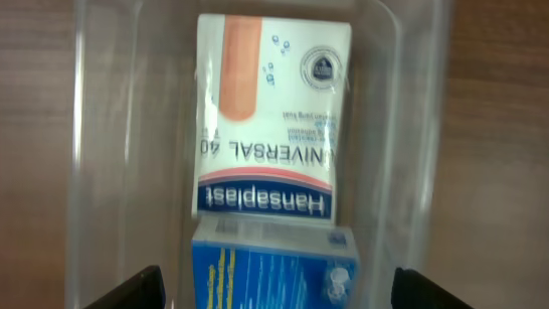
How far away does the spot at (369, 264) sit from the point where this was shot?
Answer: About 21.7 centimeters.
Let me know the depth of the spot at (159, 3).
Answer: About 21.0 centimeters.
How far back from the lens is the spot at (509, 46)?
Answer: About 20.9 centimeters.
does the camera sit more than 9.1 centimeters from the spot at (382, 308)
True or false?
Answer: True.
